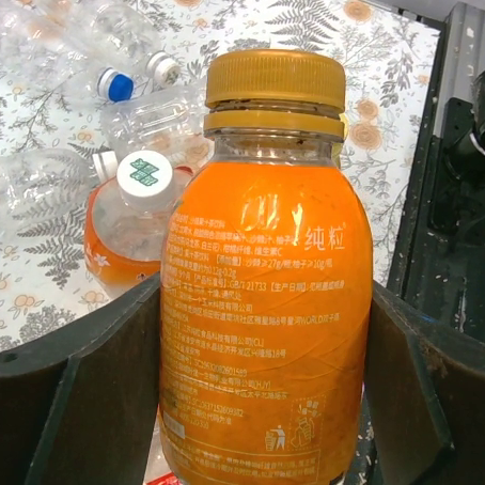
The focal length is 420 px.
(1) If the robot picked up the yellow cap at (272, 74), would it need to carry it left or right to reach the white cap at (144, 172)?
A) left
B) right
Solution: A)
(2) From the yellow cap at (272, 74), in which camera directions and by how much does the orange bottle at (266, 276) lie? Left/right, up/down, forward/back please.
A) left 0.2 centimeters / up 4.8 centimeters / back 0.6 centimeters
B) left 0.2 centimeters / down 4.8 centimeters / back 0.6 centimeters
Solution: B)
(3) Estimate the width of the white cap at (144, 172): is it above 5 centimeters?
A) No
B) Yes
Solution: A)
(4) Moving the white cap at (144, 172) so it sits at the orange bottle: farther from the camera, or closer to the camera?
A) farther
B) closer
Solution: B)
